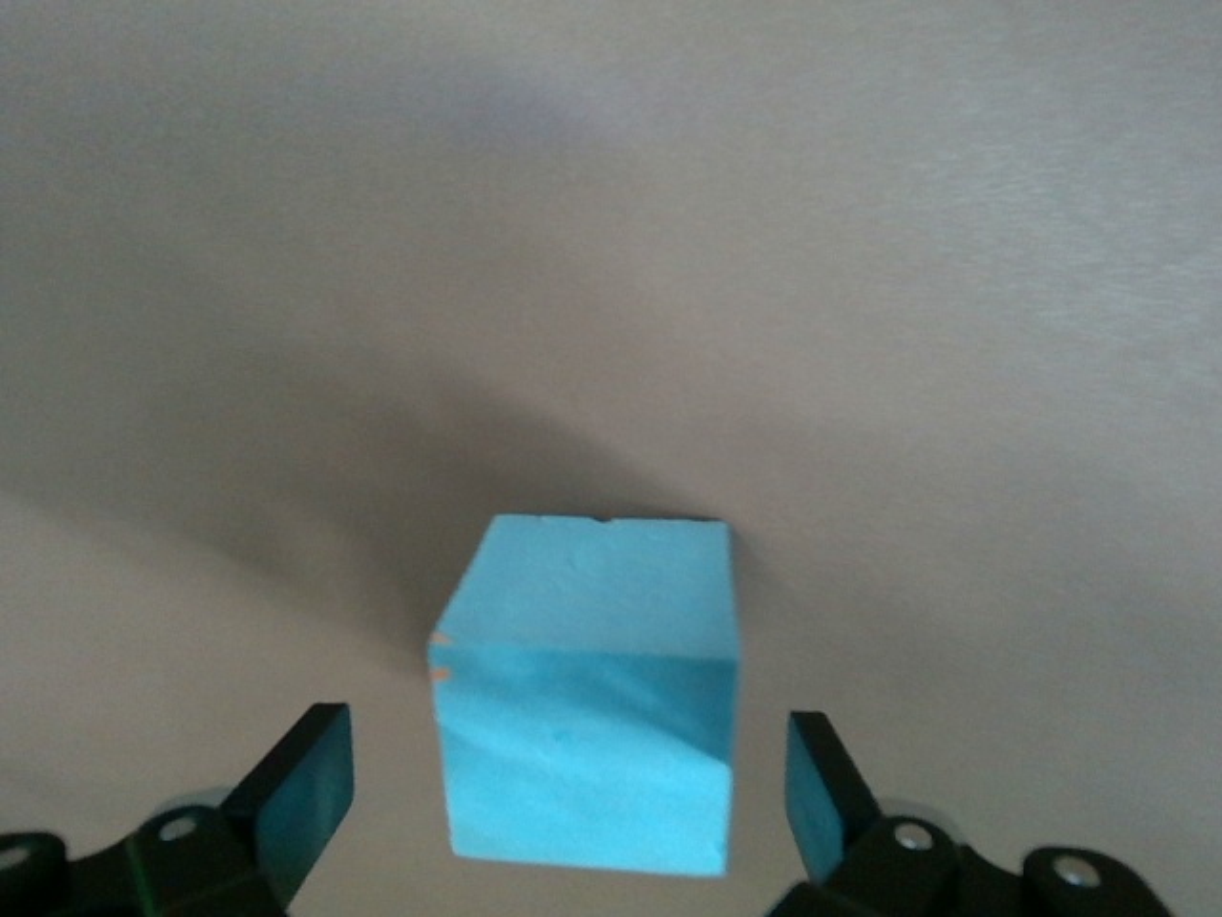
> How wide is the cyan block, so I know how far to open the claw?
A. 3 cm
B. 6 cm
B. 6 cm
> How far away from the viewer does the cyan block sit?
A. 34 cm
B. 21 cm
C. 14 cm
C. 14 cm
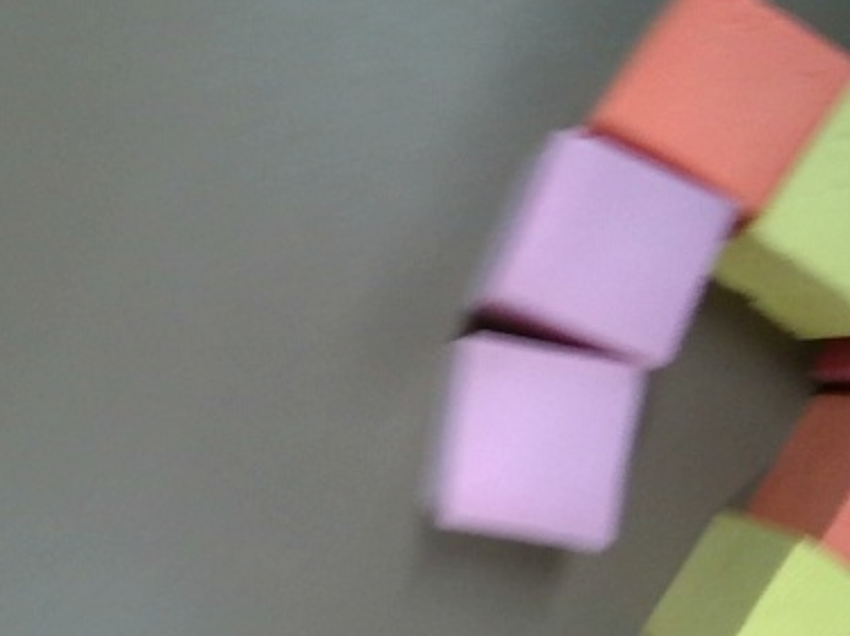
> How wide is the light pink block at (539, 425), so I know how far to open the claw?
A. 6 cm
B. 3 cm
A. 6 cm
> How far away from the viewer does the light pink block at (539, 425) sit?
A. 44 cm
B. 29 cm
B. 29 cm
